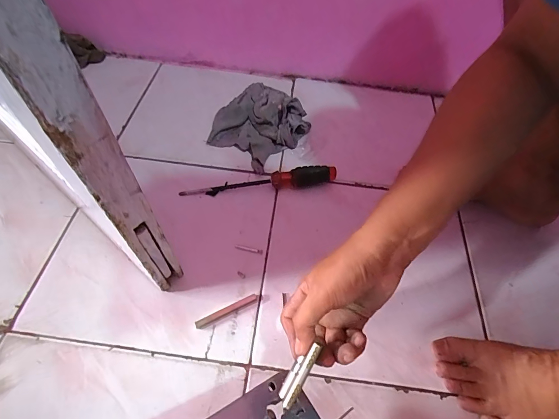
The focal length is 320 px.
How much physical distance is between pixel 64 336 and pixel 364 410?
1.237 feet

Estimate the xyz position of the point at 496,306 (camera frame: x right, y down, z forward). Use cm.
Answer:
(30.1, 13.4, 45.1)

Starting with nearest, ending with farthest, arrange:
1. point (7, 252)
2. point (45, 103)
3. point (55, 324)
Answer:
point (45, 103), point (55, 324), point (7, 252)

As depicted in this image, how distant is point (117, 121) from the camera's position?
754mm

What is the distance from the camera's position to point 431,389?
390 mm

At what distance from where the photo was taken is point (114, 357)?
1.299 ft

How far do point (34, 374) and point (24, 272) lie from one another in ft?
0.47

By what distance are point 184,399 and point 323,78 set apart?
649 mm

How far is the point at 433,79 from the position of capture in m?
0.69

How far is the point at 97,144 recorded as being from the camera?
232 millimetres

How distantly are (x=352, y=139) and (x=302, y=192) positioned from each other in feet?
0.56

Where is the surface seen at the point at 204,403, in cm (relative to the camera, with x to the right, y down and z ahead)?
(-8.6, 22.1, 37.0)

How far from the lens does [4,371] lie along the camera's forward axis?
0.39 m

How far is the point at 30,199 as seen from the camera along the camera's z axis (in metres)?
0.53

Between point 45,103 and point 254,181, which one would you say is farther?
point 254,181

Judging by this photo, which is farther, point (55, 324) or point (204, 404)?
point (55, 324)

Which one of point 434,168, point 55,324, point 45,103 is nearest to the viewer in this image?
point 45,103

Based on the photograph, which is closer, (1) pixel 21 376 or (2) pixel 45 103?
(2) pixel 45 103

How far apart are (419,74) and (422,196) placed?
1.621ft

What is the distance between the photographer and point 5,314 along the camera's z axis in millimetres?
421

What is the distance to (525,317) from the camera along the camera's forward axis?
1.452ft

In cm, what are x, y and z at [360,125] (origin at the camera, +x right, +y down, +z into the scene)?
(16.1, -16.7, 64.4)

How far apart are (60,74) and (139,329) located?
326 mm
